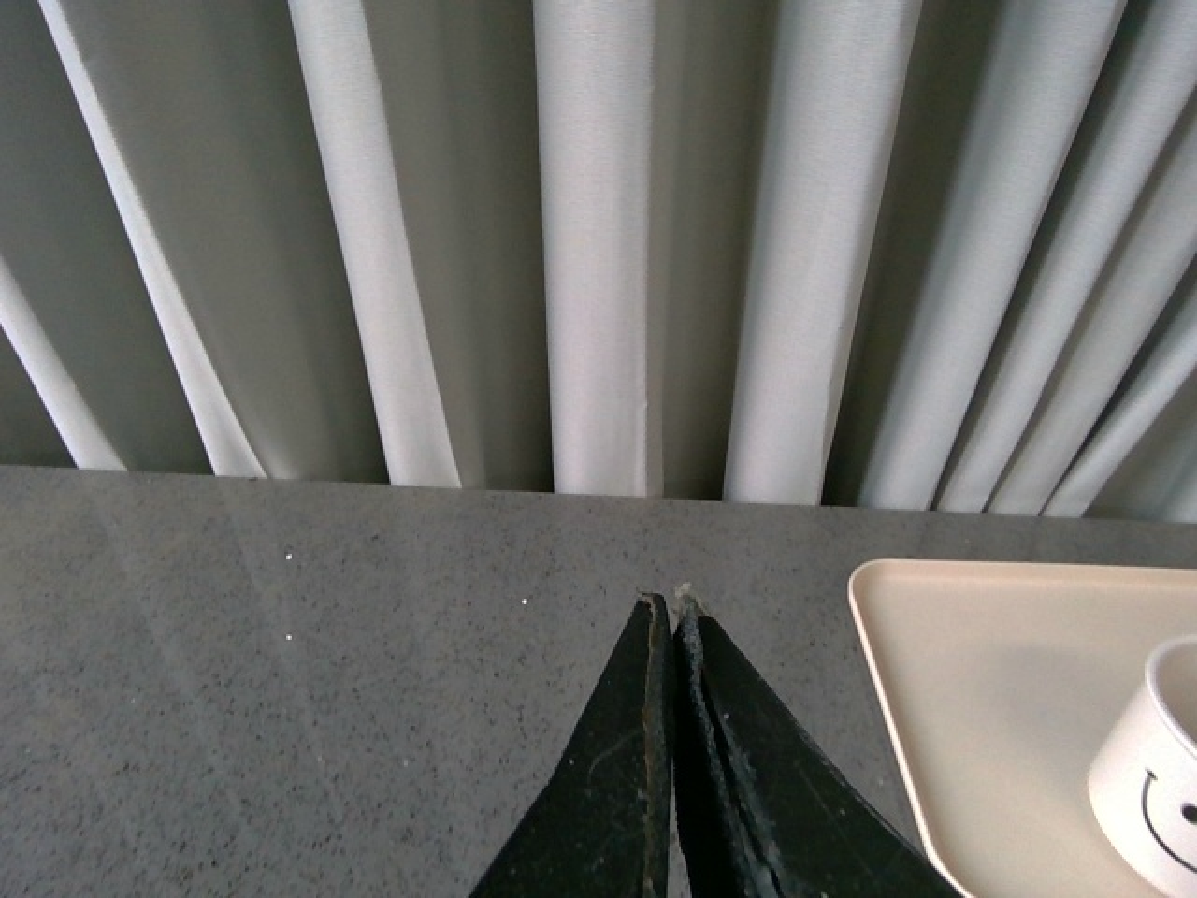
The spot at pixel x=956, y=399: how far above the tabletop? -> It's 0.101m up.
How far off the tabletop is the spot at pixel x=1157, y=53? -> It's 0.303m up.
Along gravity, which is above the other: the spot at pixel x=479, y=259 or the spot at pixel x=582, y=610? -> It's the spot at pixel x=479, y=259.
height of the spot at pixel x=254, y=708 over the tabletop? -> Its height is 0.000m.
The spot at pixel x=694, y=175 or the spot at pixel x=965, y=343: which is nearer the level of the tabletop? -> The spot at pixel x=965, y=343 is lower.
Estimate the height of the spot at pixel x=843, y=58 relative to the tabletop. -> It's 0.299m up.
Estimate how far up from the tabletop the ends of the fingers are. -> I'd estimate 0.256m.
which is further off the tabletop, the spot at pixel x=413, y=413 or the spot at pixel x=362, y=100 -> The spot at pixel x=362, y=100 is higher.
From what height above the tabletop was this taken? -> The camera is at 0.329m.
